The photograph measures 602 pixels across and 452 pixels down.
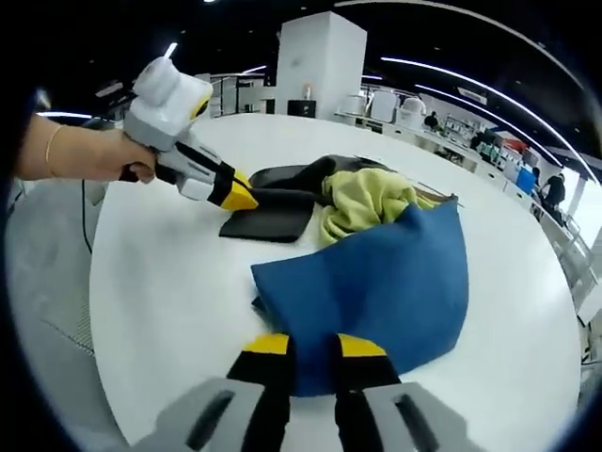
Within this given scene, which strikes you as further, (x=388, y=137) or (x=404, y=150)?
(x=388, y=137)

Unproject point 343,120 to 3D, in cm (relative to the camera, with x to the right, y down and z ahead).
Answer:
(50.1, -182.4, 252.8)

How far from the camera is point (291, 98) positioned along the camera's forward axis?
2.347 metres

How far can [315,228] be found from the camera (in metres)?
0.212

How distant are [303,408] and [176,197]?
1.013 ft

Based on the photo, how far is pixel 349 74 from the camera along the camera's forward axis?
6.957ft

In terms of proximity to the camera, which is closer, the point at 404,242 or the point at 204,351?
the point at 204,351

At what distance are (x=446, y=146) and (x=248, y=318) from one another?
2482mm

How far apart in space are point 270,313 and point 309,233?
10.0cm

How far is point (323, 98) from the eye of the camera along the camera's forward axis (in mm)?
2113

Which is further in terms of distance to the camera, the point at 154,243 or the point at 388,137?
the point at 388,137

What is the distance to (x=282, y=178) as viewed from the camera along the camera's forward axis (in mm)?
269

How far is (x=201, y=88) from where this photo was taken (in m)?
0.107

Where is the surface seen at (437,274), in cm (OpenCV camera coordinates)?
(9.7, 2.4, 12.7)

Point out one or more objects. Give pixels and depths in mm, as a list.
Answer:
- blue panel (385,282): 128 mm
- white desk (169,282): 139 mm

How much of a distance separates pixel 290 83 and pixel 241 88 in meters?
3.701

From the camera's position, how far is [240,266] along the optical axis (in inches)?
6.41

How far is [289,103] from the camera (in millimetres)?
2226
